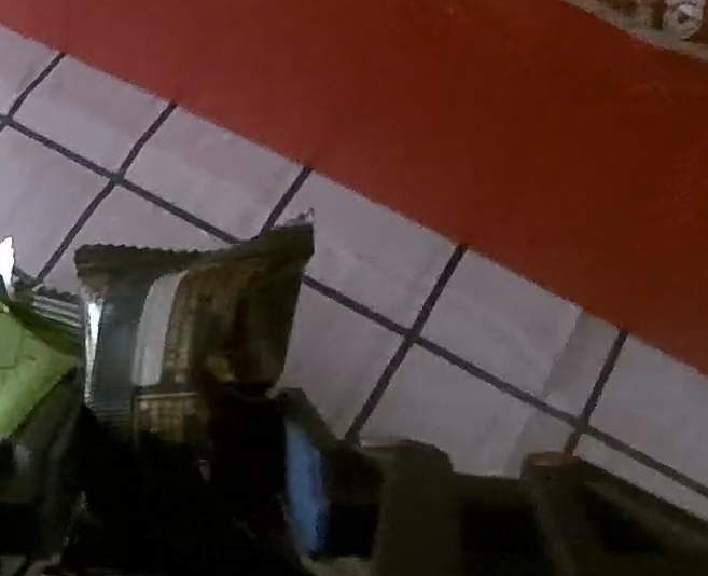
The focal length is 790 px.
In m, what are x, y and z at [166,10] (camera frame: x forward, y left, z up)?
(0.174, 0.042, 0.064)

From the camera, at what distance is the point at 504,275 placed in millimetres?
202

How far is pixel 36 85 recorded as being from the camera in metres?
0.237

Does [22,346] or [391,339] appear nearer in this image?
[22,346]

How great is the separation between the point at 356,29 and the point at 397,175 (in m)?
0.053

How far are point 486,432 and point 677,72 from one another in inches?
4.15

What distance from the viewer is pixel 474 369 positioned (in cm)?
19.3

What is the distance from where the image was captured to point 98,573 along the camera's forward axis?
5.02 inches

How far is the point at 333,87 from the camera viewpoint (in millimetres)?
165

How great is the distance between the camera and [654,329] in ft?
0.601

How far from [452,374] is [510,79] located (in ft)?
0.278

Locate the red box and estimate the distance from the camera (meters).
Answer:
(415, 46), 0.135 meters

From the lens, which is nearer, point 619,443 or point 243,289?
point 243,289

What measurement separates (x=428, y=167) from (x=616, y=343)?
6.6cm

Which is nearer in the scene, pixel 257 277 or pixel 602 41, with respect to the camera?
pixel 602 41

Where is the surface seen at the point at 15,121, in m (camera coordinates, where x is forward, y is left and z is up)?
(0.232, 0.105, 0.052)

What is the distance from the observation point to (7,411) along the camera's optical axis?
172 millimetres

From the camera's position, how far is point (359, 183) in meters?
0.208

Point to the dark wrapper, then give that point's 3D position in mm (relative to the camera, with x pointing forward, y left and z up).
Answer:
(189, 338), at (132, 27, -8)
